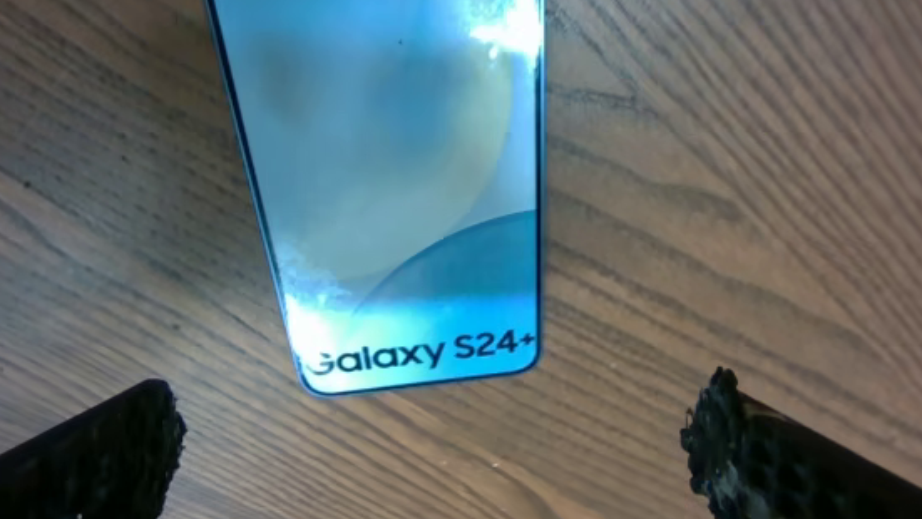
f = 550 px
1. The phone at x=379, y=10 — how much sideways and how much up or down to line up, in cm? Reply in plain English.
Lining up the fingers on the phone at x=379, y=10 means moving them 1.4 cm to the left and 6.1 cm up.
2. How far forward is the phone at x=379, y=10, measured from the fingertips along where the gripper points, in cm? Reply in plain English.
Looking down the gripper's axis, the fingertips are behind the phone at x=379, y=10 by 5.9 cm.
